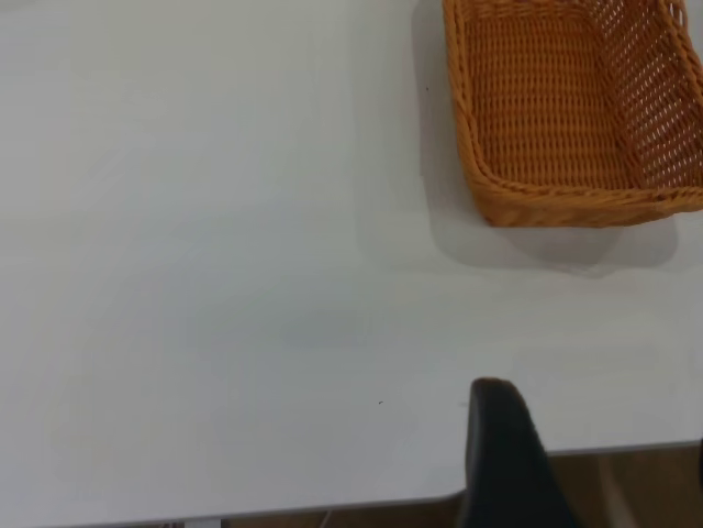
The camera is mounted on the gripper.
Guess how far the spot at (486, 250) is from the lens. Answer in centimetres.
It's about 54.3 centimetres away.
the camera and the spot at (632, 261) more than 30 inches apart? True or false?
False
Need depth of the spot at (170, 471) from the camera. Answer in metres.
About 0.449 metres.
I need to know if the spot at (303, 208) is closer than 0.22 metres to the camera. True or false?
False
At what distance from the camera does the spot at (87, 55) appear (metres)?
I'd say 0.605 metres.
